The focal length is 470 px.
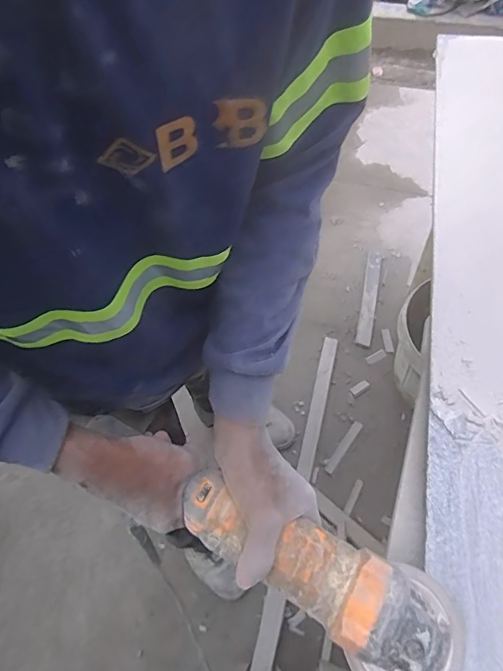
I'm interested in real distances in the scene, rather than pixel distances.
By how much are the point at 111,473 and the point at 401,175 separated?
1.625m

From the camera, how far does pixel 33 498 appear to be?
1.261m

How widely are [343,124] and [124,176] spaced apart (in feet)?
0.591

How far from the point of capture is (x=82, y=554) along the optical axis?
1.209 metres

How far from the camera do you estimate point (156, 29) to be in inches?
7.65

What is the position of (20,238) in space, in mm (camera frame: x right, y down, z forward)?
(-124, -53, 252)

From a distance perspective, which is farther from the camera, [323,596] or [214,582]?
[214,582]

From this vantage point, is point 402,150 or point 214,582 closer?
point 214,582

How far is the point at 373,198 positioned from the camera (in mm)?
1656

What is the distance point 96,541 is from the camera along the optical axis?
120.5 centimetres

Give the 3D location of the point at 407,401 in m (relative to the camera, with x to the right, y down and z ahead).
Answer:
(0.425, 0.174, 1.306)

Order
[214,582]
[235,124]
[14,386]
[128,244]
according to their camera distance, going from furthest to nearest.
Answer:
1. [214,582]
2. [14,386]
3. [128,244]
4. [235,124]

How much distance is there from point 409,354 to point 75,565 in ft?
3.100

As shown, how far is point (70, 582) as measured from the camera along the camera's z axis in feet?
3.935

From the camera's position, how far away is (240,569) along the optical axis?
41.3cm

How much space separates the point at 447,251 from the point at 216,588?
36.70 inches

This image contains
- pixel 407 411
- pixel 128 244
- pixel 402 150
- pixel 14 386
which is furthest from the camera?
pixel 402 150

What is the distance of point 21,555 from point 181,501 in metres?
1.004

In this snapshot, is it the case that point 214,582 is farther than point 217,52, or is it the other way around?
point 214,582

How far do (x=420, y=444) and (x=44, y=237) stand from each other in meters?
0.455

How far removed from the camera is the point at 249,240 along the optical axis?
0.359 m

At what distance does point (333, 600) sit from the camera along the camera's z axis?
39.9 cm

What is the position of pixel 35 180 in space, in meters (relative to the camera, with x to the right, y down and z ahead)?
(-0.106, -0.077, 0.227)
